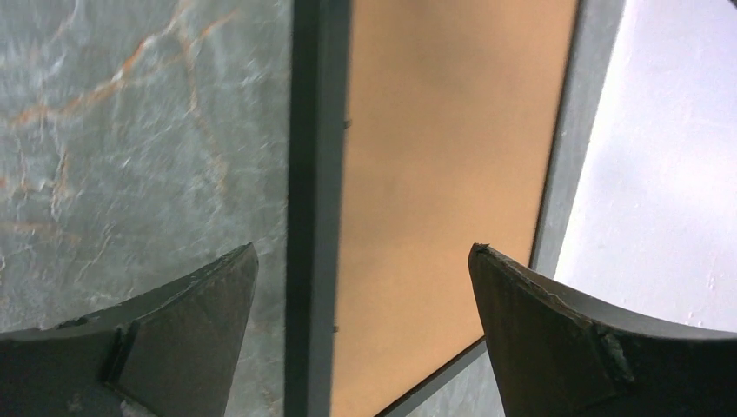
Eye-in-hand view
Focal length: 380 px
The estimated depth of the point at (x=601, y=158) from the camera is 23 in.
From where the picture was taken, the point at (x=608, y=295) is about 23 in away.
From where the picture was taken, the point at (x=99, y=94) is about 5 in away.
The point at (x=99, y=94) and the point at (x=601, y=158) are 26 in apart.
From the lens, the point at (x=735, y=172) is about 19 in away.
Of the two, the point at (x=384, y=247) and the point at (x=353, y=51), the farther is the point at (x=384, y=247).
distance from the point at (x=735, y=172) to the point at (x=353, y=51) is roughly 23 in
